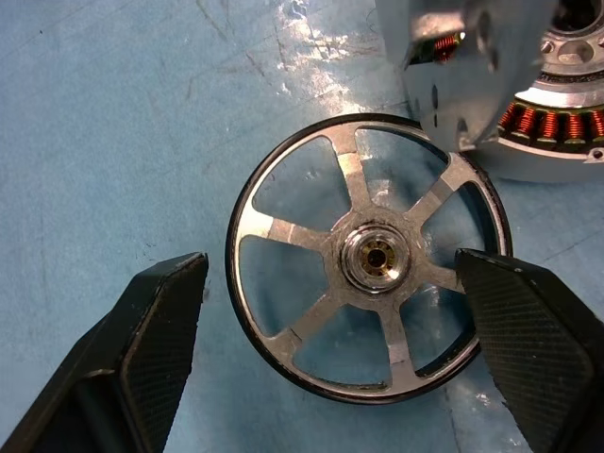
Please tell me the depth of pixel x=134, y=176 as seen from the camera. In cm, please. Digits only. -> 16
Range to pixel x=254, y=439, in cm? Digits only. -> 13
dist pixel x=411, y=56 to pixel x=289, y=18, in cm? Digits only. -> 10
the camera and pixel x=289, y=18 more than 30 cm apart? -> no
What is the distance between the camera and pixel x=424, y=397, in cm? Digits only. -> 12
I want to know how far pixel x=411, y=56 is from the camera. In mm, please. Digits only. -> 70
